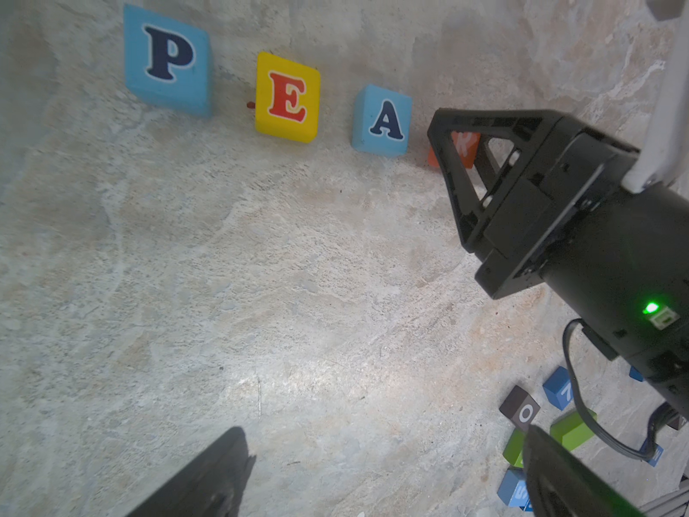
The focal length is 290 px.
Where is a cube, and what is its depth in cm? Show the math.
Position in the image: (383, 106)
Edge pixels: (354, 117), (410, 124)
Span in pixels = sqrt((410 - 354)^2 + (124 - 117)^2) = 56 px
Real span ≈ 3.2 cm
Distance from the camera = focal length * real span / span in pixels = 290 * 3.2 / 56 = 16.6 cm
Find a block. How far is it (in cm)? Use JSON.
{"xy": [168, 60], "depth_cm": 11.7}
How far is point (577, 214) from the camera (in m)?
0.123
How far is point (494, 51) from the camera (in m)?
0.196
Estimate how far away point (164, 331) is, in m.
0.151
